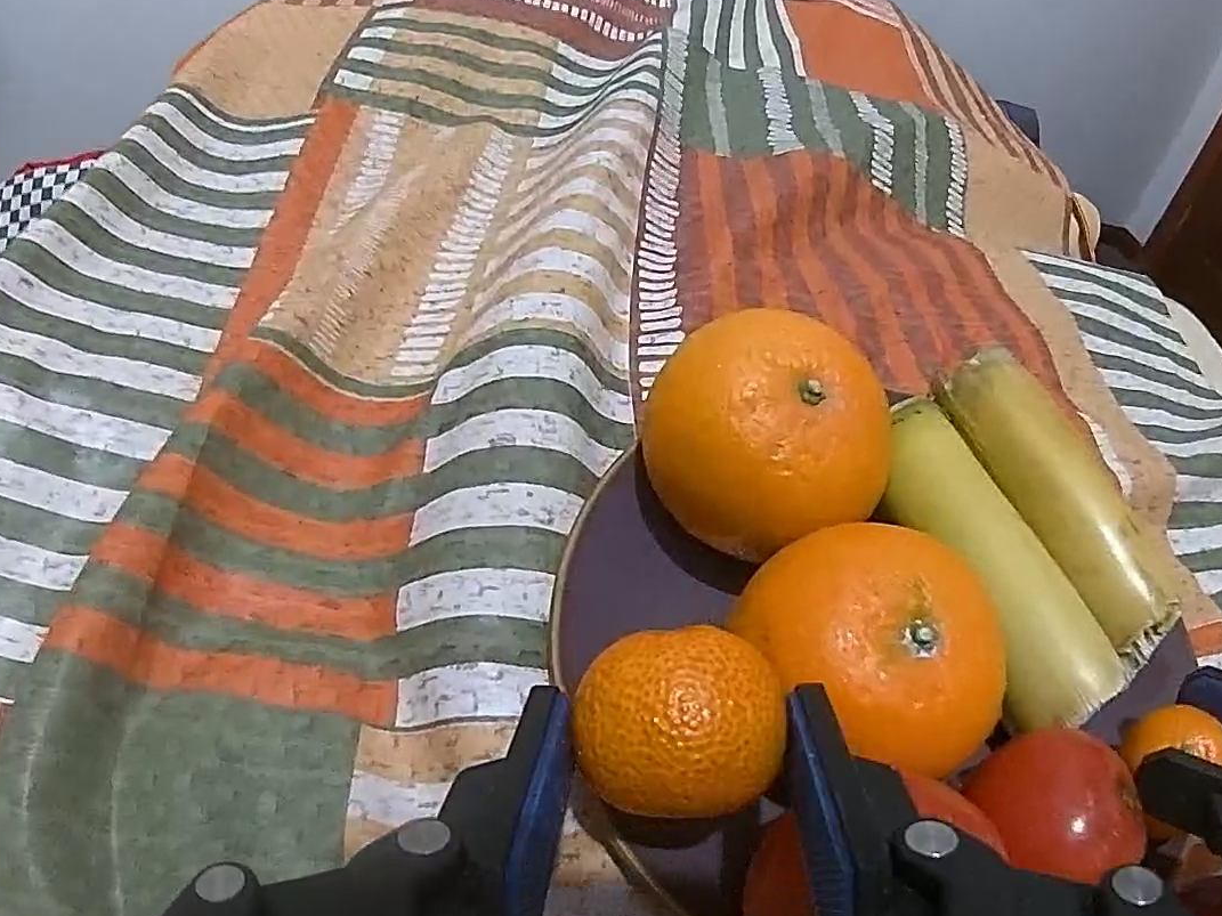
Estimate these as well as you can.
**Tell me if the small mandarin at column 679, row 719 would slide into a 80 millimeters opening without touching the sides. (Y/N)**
Y

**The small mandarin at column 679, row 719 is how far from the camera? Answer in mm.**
104

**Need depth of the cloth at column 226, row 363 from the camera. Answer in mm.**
177

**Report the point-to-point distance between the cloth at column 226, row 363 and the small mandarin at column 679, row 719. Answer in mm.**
176

